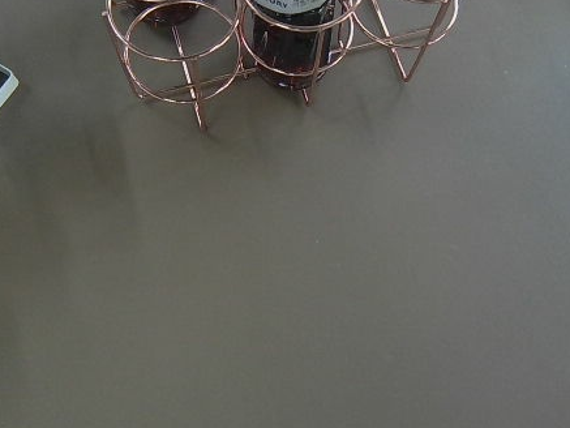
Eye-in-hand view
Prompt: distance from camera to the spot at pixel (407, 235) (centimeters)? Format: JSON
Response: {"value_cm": 47.7}

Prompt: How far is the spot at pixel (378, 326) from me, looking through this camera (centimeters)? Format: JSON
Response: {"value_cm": 45.6}

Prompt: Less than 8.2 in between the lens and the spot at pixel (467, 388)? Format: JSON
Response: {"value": false}

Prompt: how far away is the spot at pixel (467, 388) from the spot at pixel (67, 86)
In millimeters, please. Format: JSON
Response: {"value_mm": 391}

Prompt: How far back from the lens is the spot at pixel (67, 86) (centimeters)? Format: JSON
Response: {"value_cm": 49.5}

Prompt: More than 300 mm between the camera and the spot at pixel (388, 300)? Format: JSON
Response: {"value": true}

